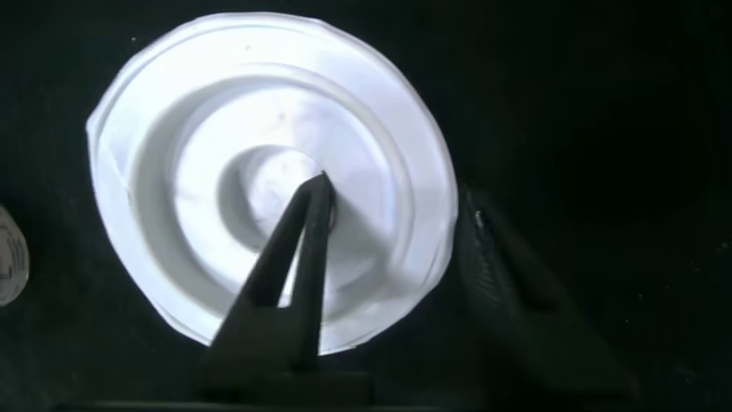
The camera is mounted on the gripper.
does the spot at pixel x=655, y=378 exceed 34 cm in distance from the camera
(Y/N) N
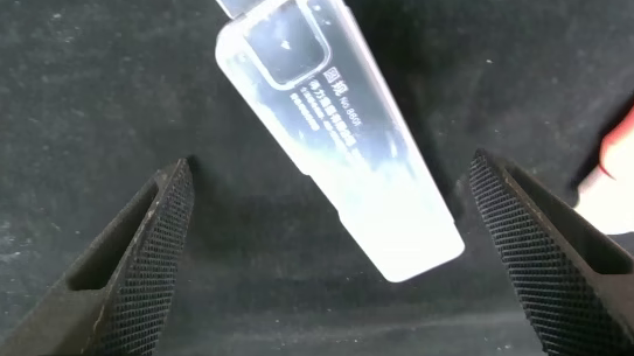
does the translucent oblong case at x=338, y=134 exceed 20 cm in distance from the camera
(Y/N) N
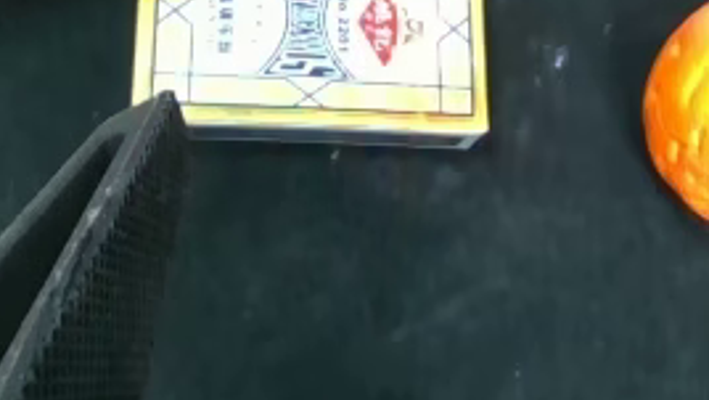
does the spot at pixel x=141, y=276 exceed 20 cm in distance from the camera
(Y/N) N
